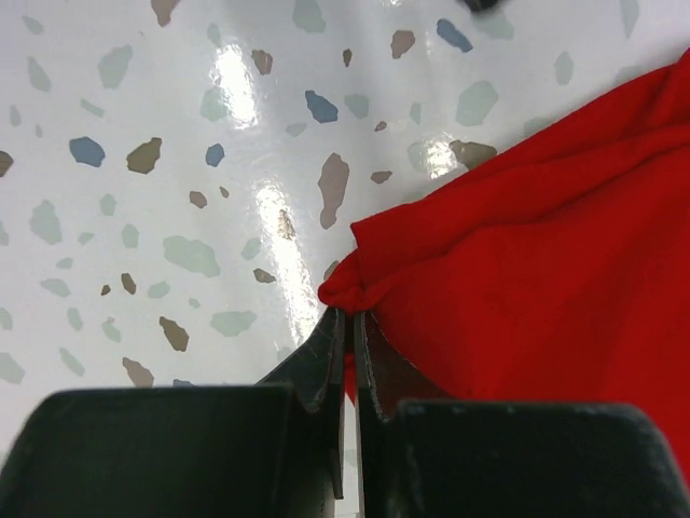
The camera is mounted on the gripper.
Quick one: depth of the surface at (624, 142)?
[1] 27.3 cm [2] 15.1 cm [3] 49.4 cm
2
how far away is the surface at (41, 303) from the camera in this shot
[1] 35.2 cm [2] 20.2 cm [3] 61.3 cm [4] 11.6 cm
2
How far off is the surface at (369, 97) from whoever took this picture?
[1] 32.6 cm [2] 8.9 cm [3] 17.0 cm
3
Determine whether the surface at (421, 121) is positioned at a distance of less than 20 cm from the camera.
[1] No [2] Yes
2
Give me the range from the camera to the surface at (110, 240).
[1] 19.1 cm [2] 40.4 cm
1
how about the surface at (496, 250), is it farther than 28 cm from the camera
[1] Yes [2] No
2
